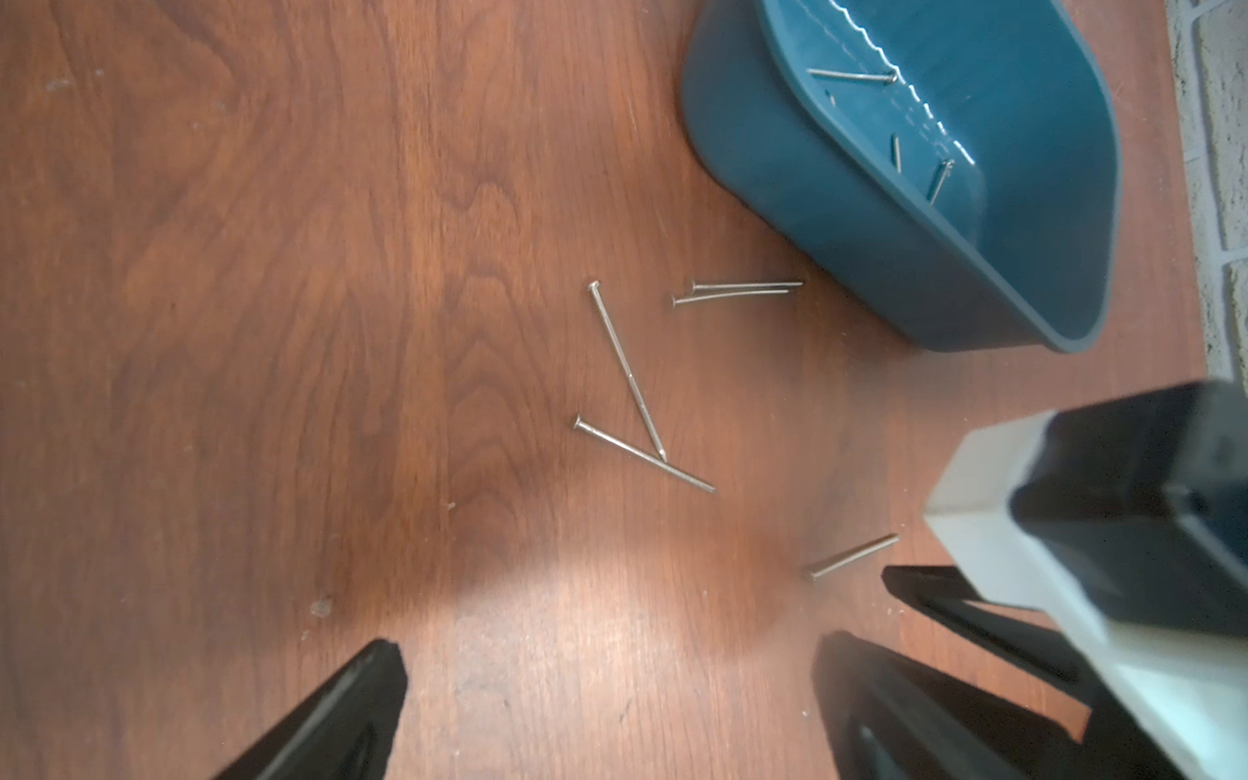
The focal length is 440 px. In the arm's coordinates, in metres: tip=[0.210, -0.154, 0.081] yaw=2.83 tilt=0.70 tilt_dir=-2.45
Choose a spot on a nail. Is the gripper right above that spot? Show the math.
Nail: at (578, 426)
Going straight down, the gripper lands at: (534, 563)
Gap right in the image ≈ 0.015 m
Gap up in the image ≈ 0.047 m
Image right, in the arm's axes = (cos(yaw), sin(yaw)) = (cos(2.83), sin(2.83)) = (-0.952, 0.307)
Image up, in the arm's axes = (-sin(yaw), cos(yaw)) = (-0.307, -0.952)
Move = gap right · image right + gap up · image up = 0.015 · (-0.952, 0.307) + 0.047 · (-0.307, -0.952) = (-0.029, -0.040) m
Target = tip + move = (0.210, -0.154) + (-0.029, -0.040) = (0.181, -0.194) m
Distance to move = √((-0.029)² + (-0.040)²) = 0.049 m
Lined up (within 0.02 m)? 0.049 ≥ 0.02, so no
